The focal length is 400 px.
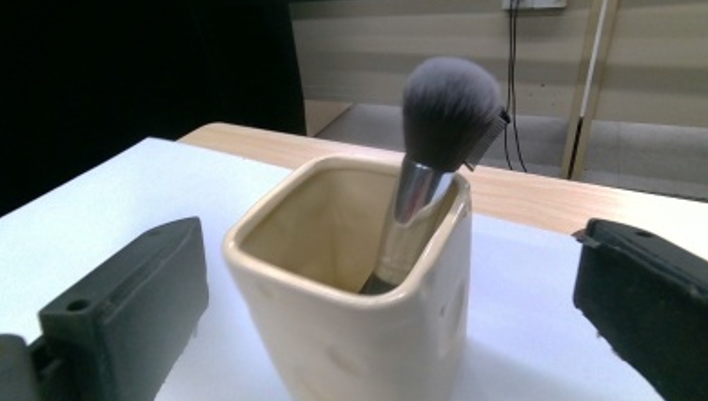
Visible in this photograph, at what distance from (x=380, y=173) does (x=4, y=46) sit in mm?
1093

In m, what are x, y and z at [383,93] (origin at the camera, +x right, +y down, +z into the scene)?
(0.115, -0.411, 1.521)

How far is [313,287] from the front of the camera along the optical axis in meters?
0.124

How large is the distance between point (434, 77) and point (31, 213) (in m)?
0.466

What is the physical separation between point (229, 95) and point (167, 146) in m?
0.948

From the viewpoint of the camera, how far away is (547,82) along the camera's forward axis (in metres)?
1.222

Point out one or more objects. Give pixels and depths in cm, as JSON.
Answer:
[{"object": "brush", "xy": [447, 102], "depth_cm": 13.0}, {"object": "cup", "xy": [360, 316], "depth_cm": 11.9}]

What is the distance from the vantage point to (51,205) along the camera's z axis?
0.417 meters

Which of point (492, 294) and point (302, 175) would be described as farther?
point (492, 294)

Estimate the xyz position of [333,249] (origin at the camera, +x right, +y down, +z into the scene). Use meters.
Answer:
(-0.012, 0.027, 0.219)

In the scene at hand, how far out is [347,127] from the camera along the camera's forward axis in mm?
1776

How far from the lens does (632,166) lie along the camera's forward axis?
1.314 m

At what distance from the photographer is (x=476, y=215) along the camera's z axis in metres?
0.306

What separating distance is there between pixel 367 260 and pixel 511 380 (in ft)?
0.313

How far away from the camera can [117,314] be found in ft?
0.199

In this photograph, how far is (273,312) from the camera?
14.4cm

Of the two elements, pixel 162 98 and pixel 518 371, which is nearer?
pixel 518 371

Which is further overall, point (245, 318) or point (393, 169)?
point (245, 318)
